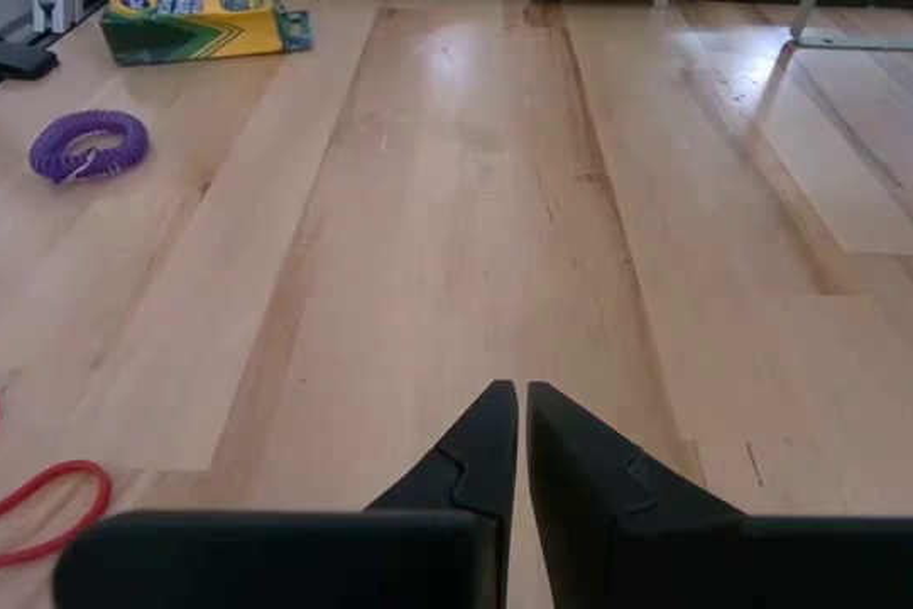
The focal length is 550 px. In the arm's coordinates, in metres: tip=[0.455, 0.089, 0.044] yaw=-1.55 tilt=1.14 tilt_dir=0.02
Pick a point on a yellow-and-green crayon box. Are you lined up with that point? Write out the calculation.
Yellow-and-green crayon box: pixel (156, 31)
Spot straight below the gripper: (510, 520)
Error right in the picture ≈ -0.201 m
Error up in the picture ≈ 0.277 m
Picture right, in the arm's axes = (cos(yaw), sin(yaw)) = (cos(-1.55), sin(-1.55)) = (0.021, -1.000)
Picture up, in the arm's axes = (-sin(yaw), cos(yaw)) = (1.000, 0.021)
Move = error right × picture right + error up × picture up = -0.201 × (0.021, -1.000) + 0.277 × (1.000, 0.021) = (0.273, 0.207) m
New position = tip + move = (0.455, 0.089) + (0.273, 0.207) = (0.728, 0.296) m
Length of the move = √(0.273² + 0.207²) = 0.343 m
Lined up (within 0.02 m)? 0.343 ≥ 0.02, so no
